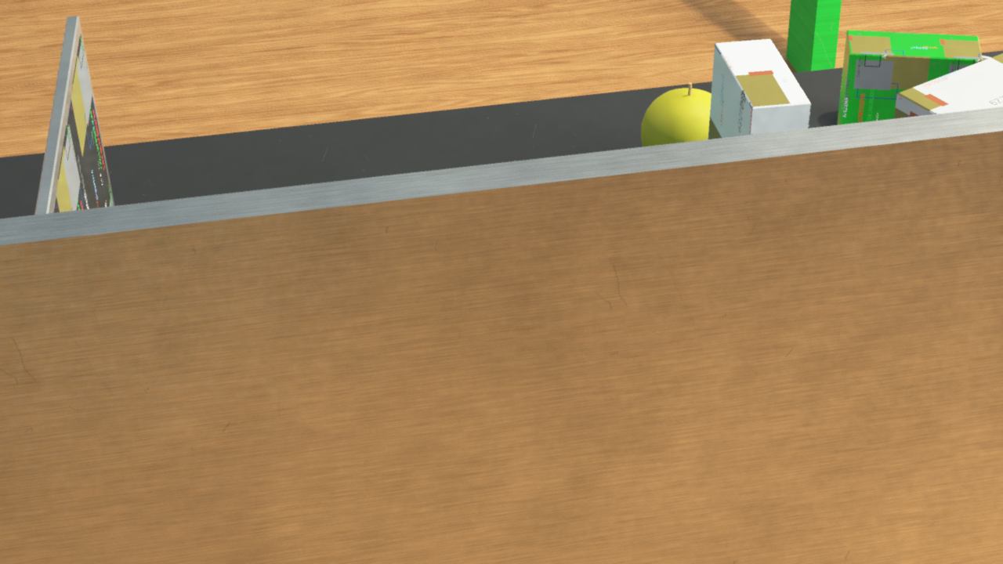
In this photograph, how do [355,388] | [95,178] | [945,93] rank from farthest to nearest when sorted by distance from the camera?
[95,178], [945,93], [355,388]

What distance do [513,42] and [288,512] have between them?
244.0cm

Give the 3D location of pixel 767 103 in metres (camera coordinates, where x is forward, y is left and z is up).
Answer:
(1.639, -0.176, 0.118)

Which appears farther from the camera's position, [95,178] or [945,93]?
[95,178]

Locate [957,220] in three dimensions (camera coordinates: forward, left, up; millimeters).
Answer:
(1080, -198, 27)

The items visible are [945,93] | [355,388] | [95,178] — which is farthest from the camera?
[95,178]

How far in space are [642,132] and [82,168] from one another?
49.2cm

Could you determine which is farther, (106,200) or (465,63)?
(465,63)

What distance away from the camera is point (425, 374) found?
105.3cm

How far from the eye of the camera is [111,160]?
1923 millimetres

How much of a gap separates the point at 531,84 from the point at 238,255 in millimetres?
2389

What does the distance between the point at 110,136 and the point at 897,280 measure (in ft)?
7.400

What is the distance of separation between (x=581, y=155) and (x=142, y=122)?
2289 mm

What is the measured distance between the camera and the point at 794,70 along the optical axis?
3418mm

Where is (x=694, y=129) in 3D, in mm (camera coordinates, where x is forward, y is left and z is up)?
(1872, -146, 115)

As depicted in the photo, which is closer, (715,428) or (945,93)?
(715,428)

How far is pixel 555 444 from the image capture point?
109.1cm

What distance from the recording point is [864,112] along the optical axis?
1.746 meters

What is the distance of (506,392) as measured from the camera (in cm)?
106.9

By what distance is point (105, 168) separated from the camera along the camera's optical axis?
169.3 centimetres

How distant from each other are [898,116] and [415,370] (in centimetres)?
51.1

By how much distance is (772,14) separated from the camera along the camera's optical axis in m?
3.561

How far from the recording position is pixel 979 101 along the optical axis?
1451 mm
